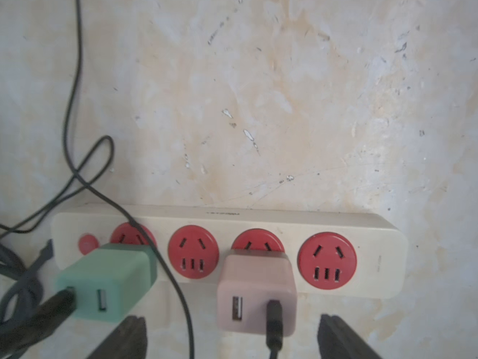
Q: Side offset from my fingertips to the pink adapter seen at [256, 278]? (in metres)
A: Right: 0.016 metres
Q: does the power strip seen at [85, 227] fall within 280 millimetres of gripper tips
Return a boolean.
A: True
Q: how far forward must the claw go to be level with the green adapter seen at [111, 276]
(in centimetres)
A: Around 3.0 centimetres
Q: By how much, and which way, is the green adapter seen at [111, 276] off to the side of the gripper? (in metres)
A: Left: 0.058 metres
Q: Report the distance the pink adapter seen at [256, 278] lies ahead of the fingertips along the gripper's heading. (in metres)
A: Around 0.028 metres
